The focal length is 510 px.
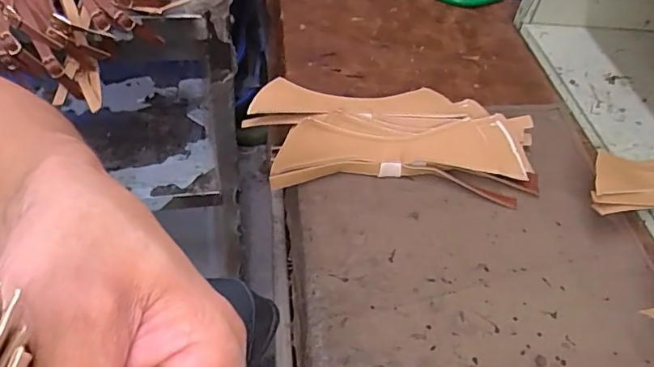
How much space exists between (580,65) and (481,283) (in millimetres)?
329

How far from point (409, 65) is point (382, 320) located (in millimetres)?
314

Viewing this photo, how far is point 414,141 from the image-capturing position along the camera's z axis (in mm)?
451

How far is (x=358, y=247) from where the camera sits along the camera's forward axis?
400 millimetres

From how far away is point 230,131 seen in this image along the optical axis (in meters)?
0.65

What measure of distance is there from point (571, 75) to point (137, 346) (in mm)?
551

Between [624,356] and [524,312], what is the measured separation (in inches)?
2.76

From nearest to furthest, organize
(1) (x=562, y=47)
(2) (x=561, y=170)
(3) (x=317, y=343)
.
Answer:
1. (3) (x=317, y=343)
2. (2) (x=561, y=170)
3. (1) (x=562, y=47)

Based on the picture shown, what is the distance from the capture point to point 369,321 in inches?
14.11

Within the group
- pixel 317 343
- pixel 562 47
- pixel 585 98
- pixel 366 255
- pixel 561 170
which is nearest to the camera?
pixel 317 343

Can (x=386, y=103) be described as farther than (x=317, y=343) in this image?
Yes

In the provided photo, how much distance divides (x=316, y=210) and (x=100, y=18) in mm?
295

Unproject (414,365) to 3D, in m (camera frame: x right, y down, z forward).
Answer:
(0.058, 0.121, 0.340)

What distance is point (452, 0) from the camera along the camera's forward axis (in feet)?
2.22

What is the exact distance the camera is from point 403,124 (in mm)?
458

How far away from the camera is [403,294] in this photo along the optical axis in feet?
1.23

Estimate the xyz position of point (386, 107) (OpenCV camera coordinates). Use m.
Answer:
(0.055, -0.071, 0.475)

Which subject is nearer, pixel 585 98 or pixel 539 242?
pixel 539 242

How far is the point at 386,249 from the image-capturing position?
1.318 ft

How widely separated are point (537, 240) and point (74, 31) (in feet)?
1.52

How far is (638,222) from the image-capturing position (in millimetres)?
438

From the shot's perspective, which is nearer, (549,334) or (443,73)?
(549,334)

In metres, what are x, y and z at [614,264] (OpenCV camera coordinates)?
(0.231, 0.065, 0.413)
